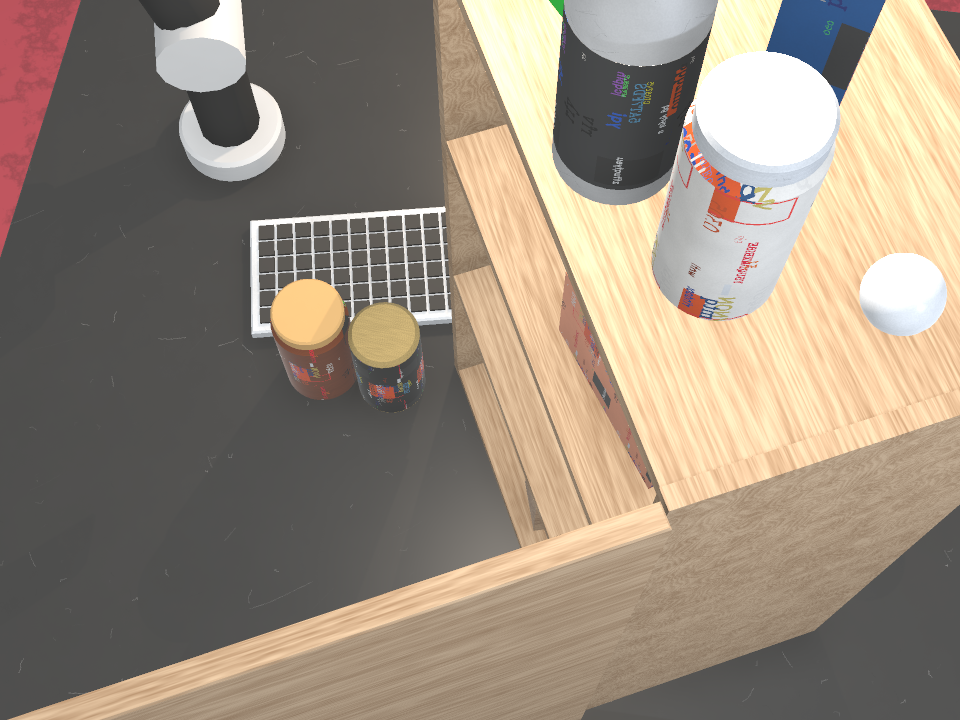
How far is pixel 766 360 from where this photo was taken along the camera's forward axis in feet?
2.015

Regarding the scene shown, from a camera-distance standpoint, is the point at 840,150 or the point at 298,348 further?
the point at 298,348

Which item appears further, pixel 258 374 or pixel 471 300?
pixel 258 374

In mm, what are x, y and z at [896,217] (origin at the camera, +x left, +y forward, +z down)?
(-207, 644, -71)

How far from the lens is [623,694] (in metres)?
1.157

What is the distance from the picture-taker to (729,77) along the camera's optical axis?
0.512m

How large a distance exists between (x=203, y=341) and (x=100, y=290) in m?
0.125

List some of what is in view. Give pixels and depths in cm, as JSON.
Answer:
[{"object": "can", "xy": [387, 356], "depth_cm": 117.5}, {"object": "jar", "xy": [743, 183], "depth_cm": 50.8}]

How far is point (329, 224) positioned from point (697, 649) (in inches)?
23.07

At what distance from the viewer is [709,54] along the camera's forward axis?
683 mm

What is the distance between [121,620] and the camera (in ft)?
3.951

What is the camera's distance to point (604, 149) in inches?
23.75

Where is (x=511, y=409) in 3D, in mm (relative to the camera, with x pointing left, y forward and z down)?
(-25, 1049, 40)

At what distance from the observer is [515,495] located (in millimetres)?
1237

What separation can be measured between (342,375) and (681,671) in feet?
1.370

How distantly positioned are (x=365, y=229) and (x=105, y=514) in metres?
0.385

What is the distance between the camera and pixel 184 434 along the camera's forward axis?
1276 mm
